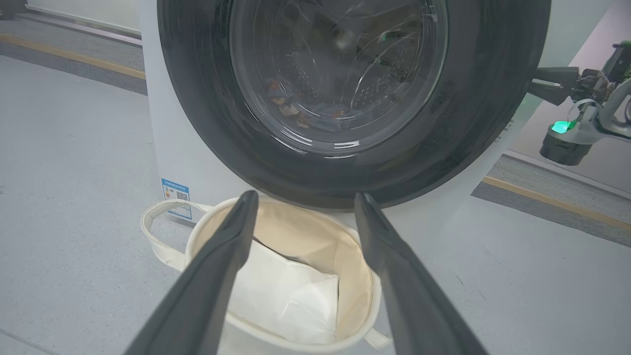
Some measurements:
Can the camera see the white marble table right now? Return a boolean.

false

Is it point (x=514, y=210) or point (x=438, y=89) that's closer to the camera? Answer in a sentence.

Of point (x=438, y=89) and point (x=514, y=210), the one nearer the lens is point (x=438, y=89).

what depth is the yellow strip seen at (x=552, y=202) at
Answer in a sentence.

The yellow strip seen at (x=552, y=202) appears at a camera distance of 1082 millimeters.

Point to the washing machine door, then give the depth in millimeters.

(x=473, y=113), 301 millimeters

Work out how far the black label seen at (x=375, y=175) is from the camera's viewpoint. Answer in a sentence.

I can't find the black label in this picture.

